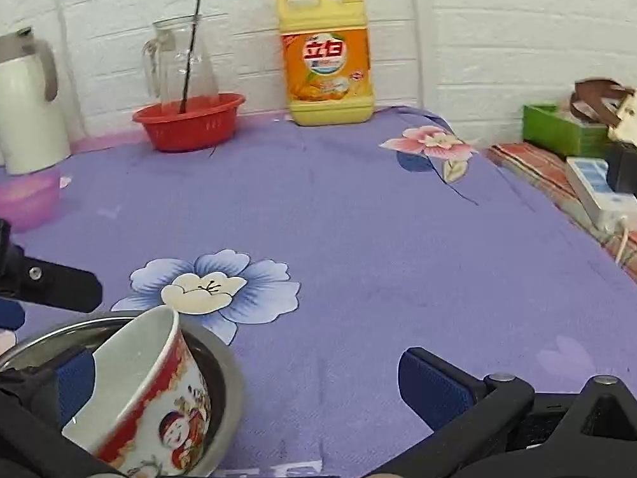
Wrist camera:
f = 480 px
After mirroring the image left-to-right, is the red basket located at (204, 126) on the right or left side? right
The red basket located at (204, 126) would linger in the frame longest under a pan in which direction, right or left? left
